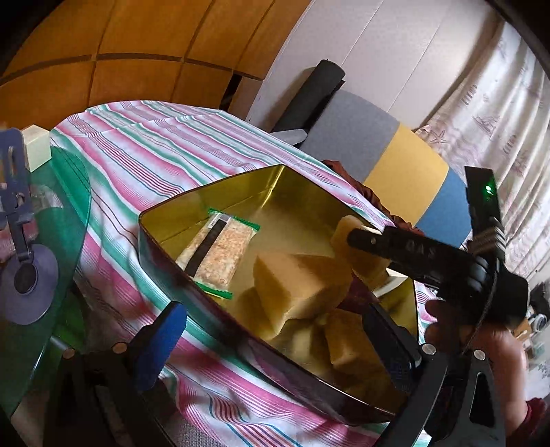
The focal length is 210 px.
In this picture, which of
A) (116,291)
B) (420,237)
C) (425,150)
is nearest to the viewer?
(420,237)

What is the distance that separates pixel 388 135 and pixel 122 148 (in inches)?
43.64

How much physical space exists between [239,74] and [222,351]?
1.239 m

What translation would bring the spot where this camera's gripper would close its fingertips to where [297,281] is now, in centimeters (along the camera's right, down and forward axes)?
(1.8, -0.5, 2.3)

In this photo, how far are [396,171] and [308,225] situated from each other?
87.7 cm

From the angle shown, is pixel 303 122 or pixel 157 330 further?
pixel 303 122

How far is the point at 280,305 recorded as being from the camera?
0.495ft

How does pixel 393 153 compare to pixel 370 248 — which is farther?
pixel 393 153

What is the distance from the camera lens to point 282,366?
0.373ft

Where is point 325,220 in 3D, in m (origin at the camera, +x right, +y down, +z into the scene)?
(0.088, -0.034, 0.352)

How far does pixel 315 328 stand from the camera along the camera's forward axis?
7.65 inches

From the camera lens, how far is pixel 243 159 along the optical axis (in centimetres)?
41.3

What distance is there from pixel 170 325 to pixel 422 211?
3.979 feet

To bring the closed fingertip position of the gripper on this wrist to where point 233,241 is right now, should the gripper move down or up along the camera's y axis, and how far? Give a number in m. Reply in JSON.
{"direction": "up", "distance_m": 0.034}

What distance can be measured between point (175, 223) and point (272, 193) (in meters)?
0.206

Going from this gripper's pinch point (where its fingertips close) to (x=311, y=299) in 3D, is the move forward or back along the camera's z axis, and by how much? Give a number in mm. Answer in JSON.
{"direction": "forward", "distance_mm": 23}

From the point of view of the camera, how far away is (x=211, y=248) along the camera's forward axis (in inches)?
7.20

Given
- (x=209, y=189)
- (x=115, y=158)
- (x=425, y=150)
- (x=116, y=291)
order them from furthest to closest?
(x=425, y=150) > (x=115, y=158) > (x=209, y=189) > (x=116, y=291)

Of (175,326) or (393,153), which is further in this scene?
(393,153)

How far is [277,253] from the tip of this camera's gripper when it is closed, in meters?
0.050

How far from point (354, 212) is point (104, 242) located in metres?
0.346

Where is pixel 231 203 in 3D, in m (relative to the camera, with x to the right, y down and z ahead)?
(-0.056, -0.050, 0.277)

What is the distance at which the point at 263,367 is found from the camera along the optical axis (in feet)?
0.414

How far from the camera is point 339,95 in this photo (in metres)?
0.890

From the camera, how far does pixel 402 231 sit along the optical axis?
126 millimetres

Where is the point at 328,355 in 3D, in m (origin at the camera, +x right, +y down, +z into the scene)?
(0.053, 0.110, 0.176)

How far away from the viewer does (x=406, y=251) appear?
122mm
